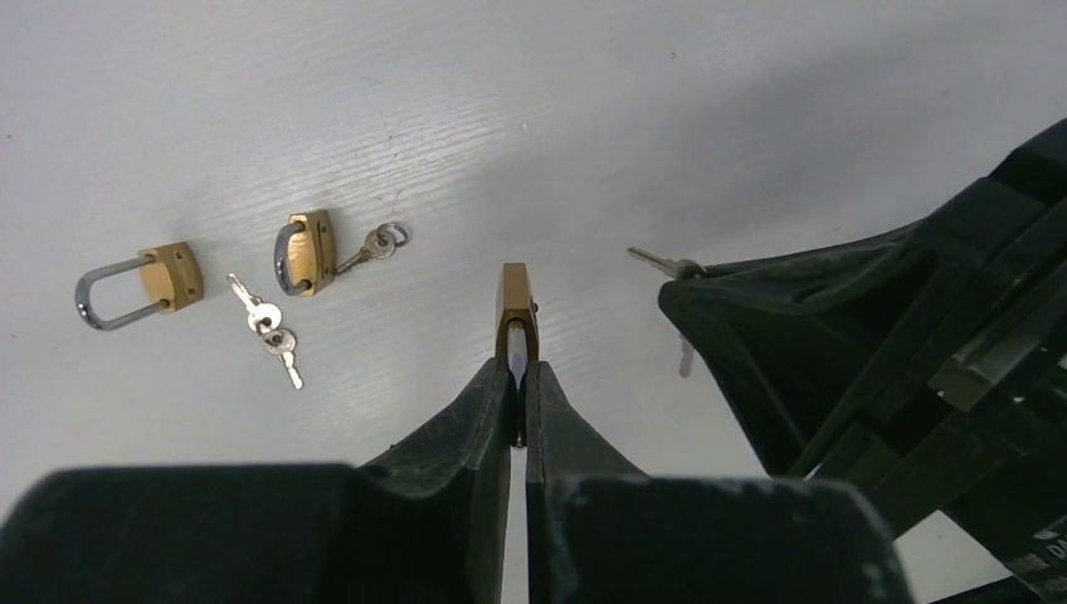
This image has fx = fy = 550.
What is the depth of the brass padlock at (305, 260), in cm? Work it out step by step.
True size ≈ 3.6 cm
Edge pixels: (305, 213), (305, 295)
Size in pixels = 295 - 213 = 82 px
Depth = focal length × true size / size in pixels = 550 × 3.6 / 82 = 24.1 cm
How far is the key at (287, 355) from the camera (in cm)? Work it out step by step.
True size ≈ 3.2 cm
Edge pixels: (274, 330), (302, 385)
Size in pixels = √((302 - 274)² + (385 - 330)²) = 62 px
Depth = focal length × true size / size in pixels = 550 × 3.2 / 62 = 28.4 cm
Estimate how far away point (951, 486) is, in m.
0.102
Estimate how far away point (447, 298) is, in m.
0.283
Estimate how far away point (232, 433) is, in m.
0.291
